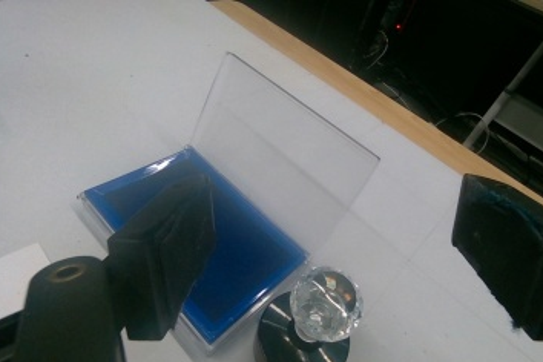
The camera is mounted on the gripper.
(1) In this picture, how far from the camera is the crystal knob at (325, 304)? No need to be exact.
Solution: 6 in
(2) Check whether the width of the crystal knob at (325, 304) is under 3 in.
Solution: yes
